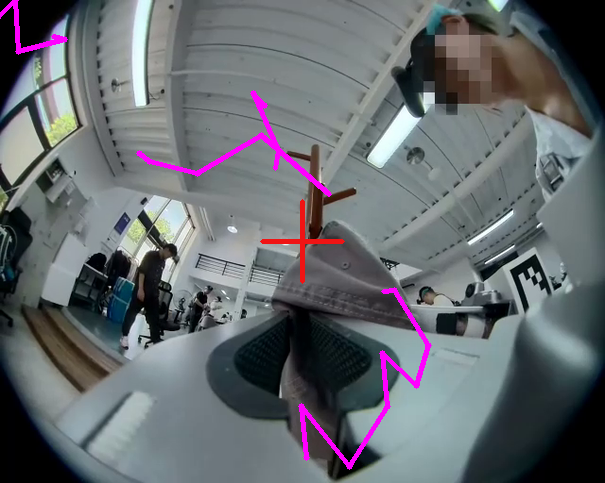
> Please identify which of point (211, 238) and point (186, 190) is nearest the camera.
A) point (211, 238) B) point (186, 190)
B
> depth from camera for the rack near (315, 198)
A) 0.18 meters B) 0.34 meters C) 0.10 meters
A
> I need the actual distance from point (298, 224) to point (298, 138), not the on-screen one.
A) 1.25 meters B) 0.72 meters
A
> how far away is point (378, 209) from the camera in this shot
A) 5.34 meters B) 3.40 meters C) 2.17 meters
C
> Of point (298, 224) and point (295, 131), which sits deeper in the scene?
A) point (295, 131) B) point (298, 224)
B
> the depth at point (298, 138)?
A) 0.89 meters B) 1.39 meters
B
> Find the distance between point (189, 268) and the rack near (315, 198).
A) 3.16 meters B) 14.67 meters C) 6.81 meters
C
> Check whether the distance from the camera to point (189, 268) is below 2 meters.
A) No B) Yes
A
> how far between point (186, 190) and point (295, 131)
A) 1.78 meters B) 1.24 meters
A
